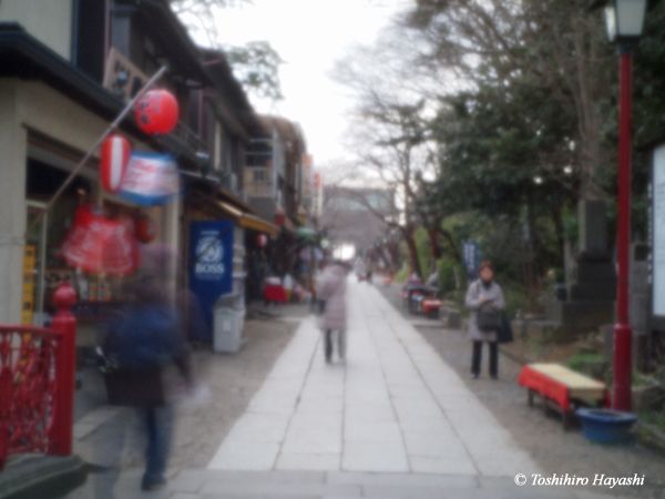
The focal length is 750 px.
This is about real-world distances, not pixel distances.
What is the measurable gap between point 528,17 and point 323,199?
5656 cm

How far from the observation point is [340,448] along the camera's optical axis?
7180 millimetres

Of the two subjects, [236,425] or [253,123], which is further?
[253,123]

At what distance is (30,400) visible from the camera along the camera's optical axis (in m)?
5.45

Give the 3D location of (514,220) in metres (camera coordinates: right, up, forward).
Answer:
(5.27, 0.85, 21.80)

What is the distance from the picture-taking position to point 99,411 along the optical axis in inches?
332

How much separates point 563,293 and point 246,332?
740 cm

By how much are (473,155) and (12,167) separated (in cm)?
1360

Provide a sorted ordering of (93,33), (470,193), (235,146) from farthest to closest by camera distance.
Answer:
(235,146)
(470,193)
(93,33)

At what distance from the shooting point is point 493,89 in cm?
1727

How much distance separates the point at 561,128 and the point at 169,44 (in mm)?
8600

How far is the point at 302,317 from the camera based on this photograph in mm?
22469

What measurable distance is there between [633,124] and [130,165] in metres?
7.25

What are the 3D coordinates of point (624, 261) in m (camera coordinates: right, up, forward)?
(3.00, -0.12, 7.74)

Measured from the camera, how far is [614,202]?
12836 millimetres

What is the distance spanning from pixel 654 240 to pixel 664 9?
292cm

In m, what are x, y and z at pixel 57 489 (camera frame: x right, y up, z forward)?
(-2.02, -1.76, 5.53)

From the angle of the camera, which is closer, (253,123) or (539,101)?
(539,101)

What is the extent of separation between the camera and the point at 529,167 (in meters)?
17.3

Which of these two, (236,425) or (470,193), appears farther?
(470,193)

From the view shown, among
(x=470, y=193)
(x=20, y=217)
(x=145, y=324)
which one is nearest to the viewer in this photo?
(x=145, y=324)

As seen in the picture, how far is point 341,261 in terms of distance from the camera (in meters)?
13.0

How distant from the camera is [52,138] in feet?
27.2
